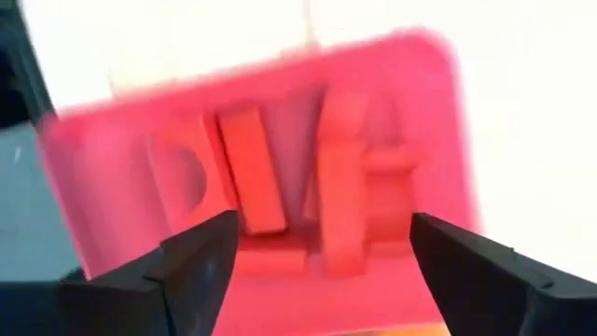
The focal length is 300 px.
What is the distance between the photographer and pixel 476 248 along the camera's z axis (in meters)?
0.075

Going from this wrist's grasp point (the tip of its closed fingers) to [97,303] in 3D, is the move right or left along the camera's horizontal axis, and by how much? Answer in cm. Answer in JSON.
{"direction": "left", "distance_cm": 3.8}

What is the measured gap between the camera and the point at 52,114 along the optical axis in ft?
0.659

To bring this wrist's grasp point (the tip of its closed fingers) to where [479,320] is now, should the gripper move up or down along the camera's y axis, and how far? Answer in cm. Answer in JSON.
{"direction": "down", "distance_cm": 1.8}

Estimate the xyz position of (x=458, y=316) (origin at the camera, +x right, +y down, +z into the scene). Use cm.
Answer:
(4.2, 3.9, 8.0)

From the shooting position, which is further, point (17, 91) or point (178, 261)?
point (17, 91)

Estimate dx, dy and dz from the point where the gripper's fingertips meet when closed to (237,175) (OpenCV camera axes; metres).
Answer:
(-0.046, -0.016, 0.062)

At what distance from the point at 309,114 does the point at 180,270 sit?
0.418ft

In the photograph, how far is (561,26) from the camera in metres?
0.161

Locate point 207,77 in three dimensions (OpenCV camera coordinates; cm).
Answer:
(-5.7, -5.6, 18.4)

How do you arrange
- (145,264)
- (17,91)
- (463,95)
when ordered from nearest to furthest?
(145,264), (463,95), (17,91)

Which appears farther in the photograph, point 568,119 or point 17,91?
point 17,91

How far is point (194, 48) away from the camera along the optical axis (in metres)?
0.181

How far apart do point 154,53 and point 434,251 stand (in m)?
0.187

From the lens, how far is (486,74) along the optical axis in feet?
0.557

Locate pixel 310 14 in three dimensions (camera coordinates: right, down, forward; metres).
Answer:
(0.006, -0.088, 0.171)

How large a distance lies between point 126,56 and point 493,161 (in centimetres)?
23.4

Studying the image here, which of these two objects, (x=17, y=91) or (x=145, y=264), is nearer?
(x=145, y=264)

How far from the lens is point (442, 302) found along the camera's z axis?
0.287 ft

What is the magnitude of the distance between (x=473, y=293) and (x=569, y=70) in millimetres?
164

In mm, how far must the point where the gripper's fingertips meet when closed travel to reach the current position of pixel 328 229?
48

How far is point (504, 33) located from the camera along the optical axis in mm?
164

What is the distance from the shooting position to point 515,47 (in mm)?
165

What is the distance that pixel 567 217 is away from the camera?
18.3 centimetres

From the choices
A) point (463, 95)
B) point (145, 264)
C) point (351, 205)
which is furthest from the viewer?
point (463, 95)

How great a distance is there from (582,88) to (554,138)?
0.030 meters

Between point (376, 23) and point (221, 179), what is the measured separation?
4.84 inches
